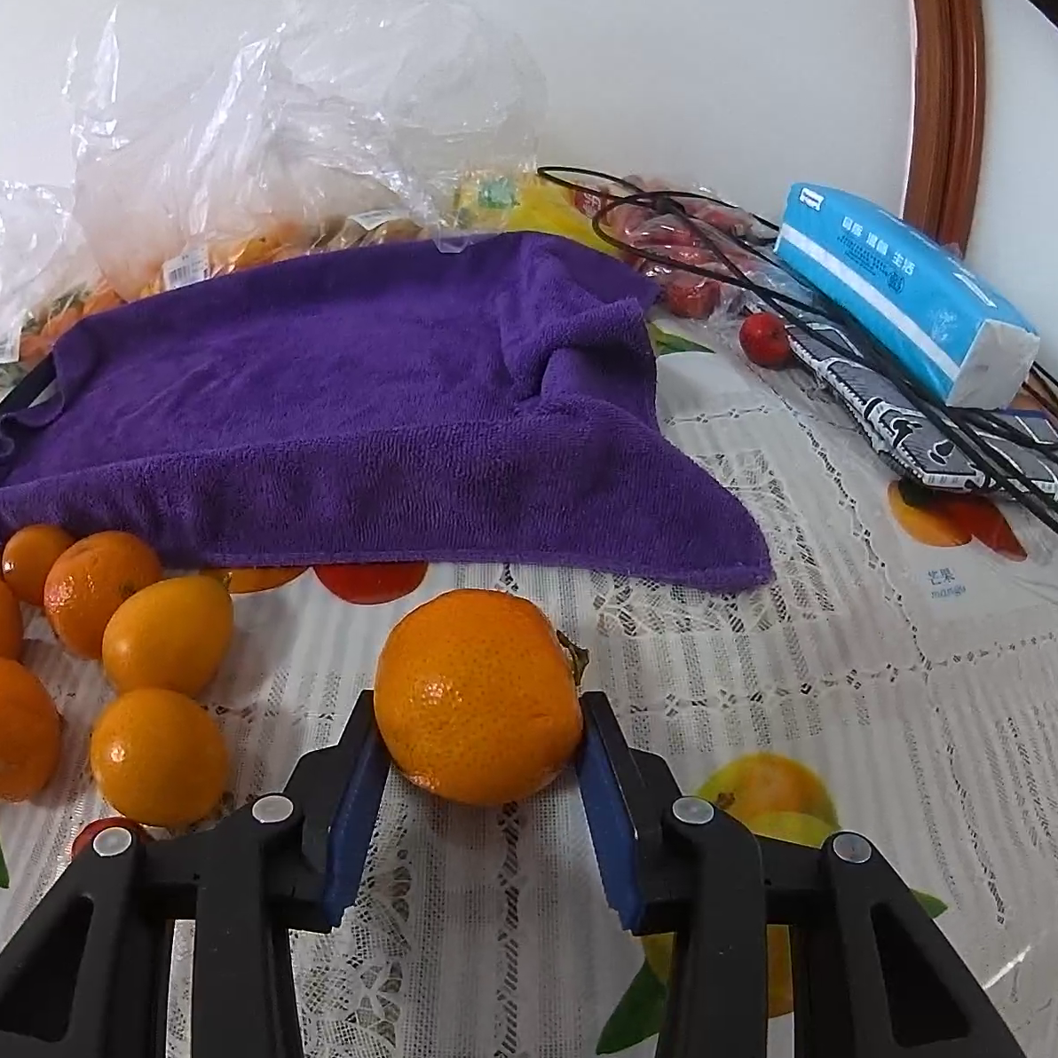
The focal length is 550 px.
1. Always grabbing the leftmost remaining item in view, which of the blue tissue pack or the smooth orange near x=474, y=678 gets picked second?
The blue tissue pack
2. Adding atmospheric haze in post, where far objects fade toward gray, which of the smooth orange near x=474, y=678 or the blue tissue pack would fade more toward gray?
The blue tissue pack
3. Moving the blue tissue pack the least distance sideways to touch a side border, which border, left or right, would it touch?
Right
4. Measuring each object's horizontal distance from the right edge of the image, which is farther, the smooth orange near x=474, y=678 or the small red fruit near x=765, y=346?
The smooth orange
5. In a depth map from this camera where larger values mean farther, would the blue tissue pack have a smaller value than the smooth orange near x=474, y=678?
No
